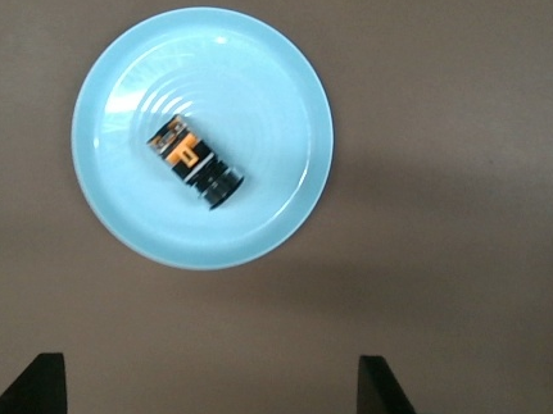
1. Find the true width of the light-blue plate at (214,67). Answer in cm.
18.8 centimetres
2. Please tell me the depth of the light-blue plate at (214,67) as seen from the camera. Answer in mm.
363 millimetres
